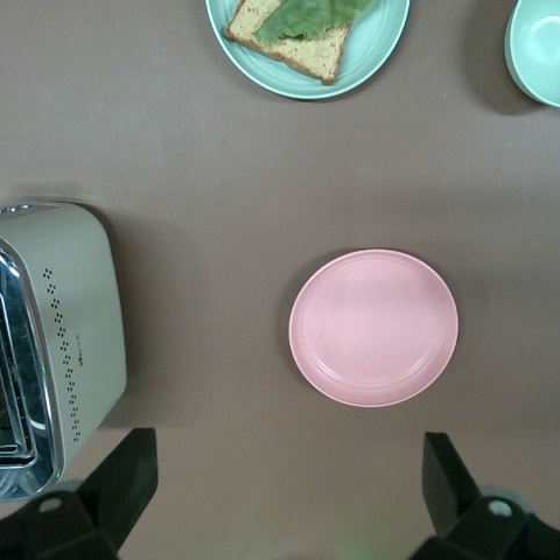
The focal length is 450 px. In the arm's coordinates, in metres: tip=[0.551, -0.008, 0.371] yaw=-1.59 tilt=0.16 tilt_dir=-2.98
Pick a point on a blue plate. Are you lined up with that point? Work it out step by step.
Blue plate: pixel (375, 35)
Spot straight below the gripper: (301, 261)
Error right in the image ≈ 0.082 m
Error up in the image ≈ 0.235 m
Image right, in the arm's axes = (cos(yaw), sin(yaw)) = (cos(-1.59), sin(-1.59)) = (-0.019, -1.000)
Image up, in the arm's axes = (-sin(yaw), cos(yaw)) = (1.000, -0.019)
Move = error right × image right + error up × image up = 0.082 × (-0.019, -1.000) + 0.235 × (1.000, -0.019) = (0.233, -0.086) m
Goal = tip + move = (0.551, -0.008) + (0.233, -0.086) = (0.784, -0.094) m
Length of the move = √(0.233² + (-0.086)²) = 0.248 m
Lined up (within 0.02 m)? 0.248 ≥ 0.02, so no
